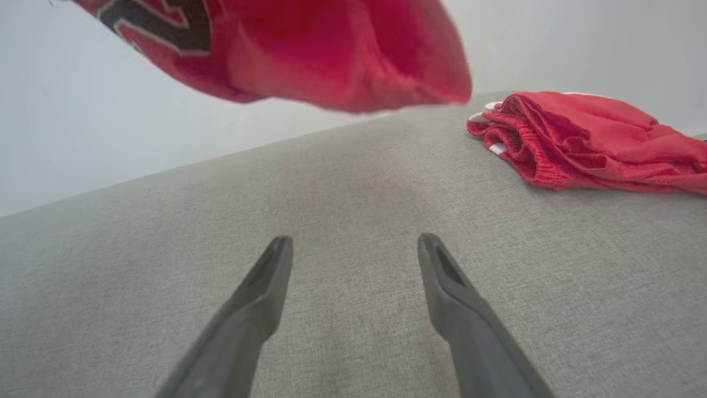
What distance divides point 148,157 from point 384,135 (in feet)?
1.600

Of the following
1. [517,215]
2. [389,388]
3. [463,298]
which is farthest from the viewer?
[517,215]

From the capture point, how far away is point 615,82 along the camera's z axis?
64.6cm

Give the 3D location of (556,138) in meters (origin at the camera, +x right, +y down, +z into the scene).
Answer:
(0.150, -0.045, 0.229)

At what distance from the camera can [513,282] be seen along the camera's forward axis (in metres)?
0.176

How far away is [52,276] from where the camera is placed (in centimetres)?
25.6

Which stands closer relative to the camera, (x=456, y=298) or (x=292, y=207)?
(x=456, y=298)

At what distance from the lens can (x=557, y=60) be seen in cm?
61.7

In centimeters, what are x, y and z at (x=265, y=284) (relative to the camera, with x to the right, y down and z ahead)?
(-2.4, 2.4, 8.5)

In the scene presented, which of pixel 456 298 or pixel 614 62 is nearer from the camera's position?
pixel 456 298

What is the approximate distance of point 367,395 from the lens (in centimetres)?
14.2

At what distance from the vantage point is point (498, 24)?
580mm

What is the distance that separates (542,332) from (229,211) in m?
0.259

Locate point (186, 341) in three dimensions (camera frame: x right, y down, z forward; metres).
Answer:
(-0.101, 0.085, 0.181)

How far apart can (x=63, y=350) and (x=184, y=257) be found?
9.3cm

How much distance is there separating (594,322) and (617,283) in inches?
1.27

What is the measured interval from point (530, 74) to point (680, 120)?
1.434ft

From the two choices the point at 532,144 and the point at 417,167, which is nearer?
the point at 532,144

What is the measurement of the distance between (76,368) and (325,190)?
0.699ft

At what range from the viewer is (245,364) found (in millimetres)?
69

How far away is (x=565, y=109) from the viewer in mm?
242

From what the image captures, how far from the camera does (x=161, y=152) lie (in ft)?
2.018

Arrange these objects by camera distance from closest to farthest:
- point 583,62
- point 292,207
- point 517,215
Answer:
1. point 517,215
2. point 292,207
3. point 583,62
